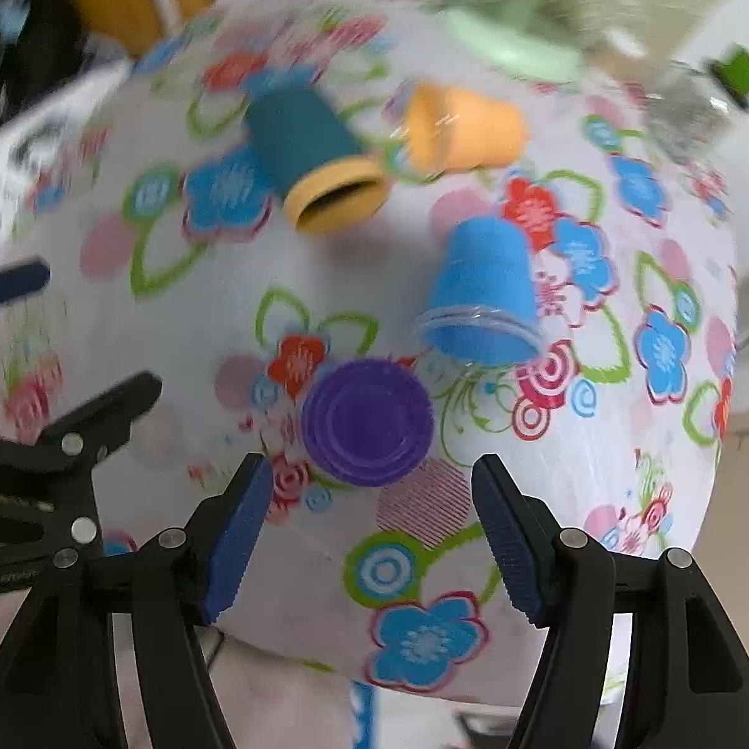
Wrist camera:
In OpenGL-style texture coordinates with v = 0 at the bottom of the image, which has the greater v, the purple cup located at x=367, y=421 or the orange cup located at x=463, y=128? -> the orange cup
Suppose the blue cup located at x=485, y=298 stays put and the purple cup located at x=367, y=421 gets nudged toward it. Seen from the camera, does the purple cup located at x=367, y=421 slide right or left? -> right
Suppose a detector swapped the horizontal pixel positions of the purple cup located at x=367, y=421 and the blue cup located at x=485, y=298, with x growing rightward. Would the x-value it gives the purple cup located at x=367, y=421 be too large or too small? -> too large
